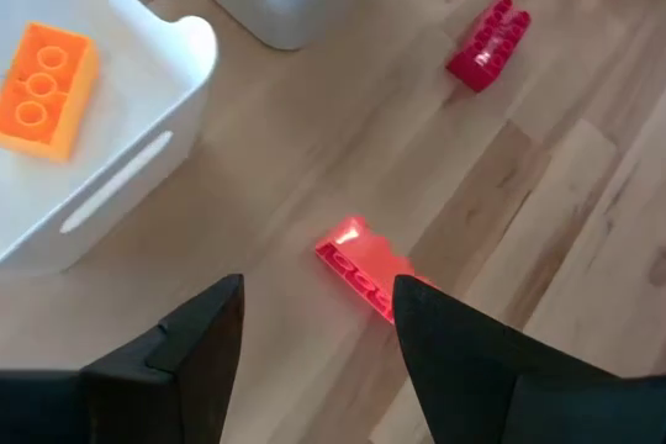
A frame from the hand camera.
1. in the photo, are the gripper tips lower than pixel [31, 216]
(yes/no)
Yes.
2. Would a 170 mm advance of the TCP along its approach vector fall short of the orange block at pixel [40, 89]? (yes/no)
No.
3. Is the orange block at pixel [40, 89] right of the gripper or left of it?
left
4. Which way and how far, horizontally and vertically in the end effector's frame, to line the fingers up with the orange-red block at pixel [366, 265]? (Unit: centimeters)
2.9 right and 3.4 down
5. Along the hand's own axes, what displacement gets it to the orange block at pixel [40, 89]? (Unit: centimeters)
13.6 left, 5.2 up and 11.4 forward
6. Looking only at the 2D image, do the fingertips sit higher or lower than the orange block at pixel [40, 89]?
Lower.
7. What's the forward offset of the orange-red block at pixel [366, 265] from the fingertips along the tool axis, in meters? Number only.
0.090
